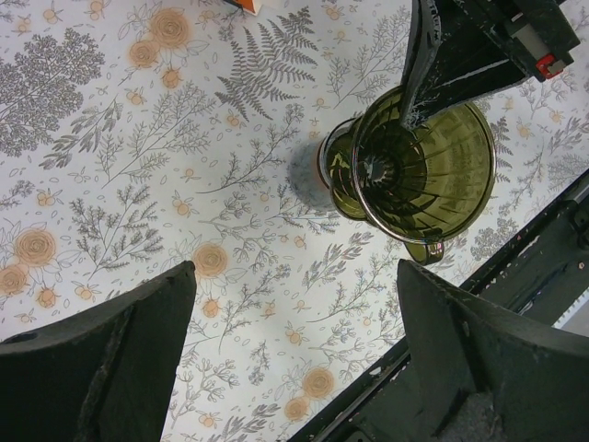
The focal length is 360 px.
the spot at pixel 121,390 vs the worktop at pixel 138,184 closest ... the spot at pixel 121,390
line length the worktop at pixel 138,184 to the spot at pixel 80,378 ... 0.363 m
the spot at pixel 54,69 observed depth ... 0.380 m
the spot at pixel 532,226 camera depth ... 0.502 m
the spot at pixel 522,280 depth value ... 0.496 m
